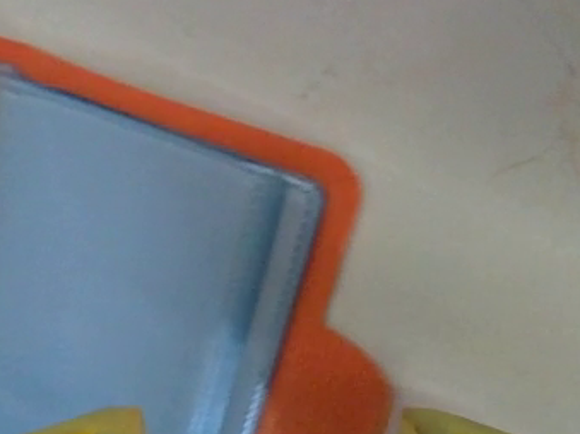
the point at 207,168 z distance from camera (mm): 119
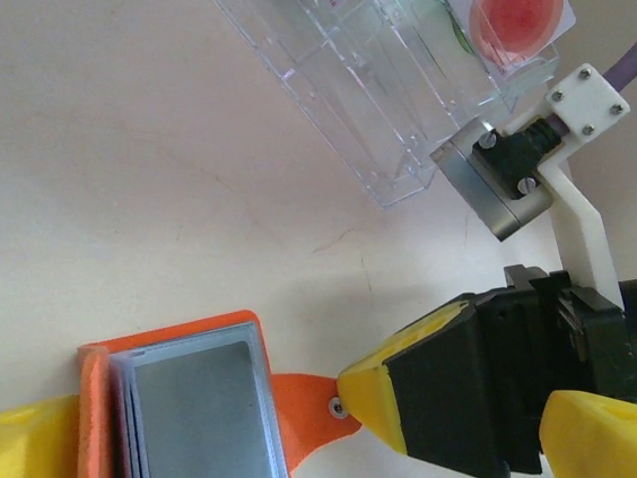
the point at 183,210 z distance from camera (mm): 183
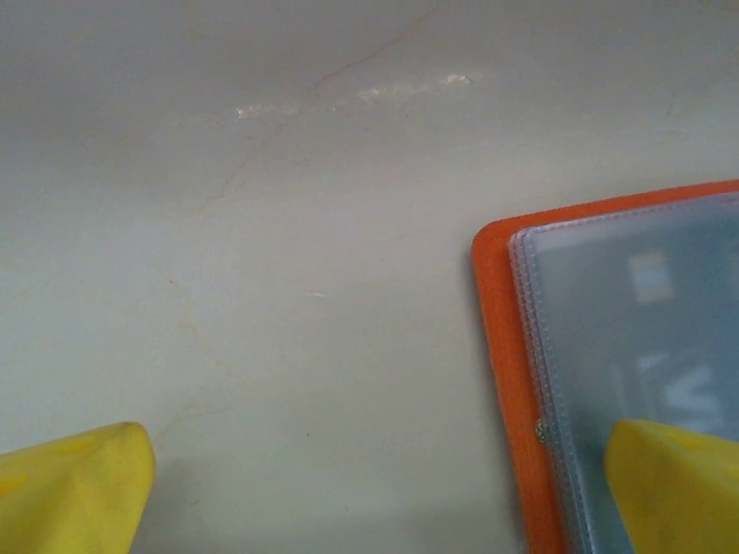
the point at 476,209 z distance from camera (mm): 118
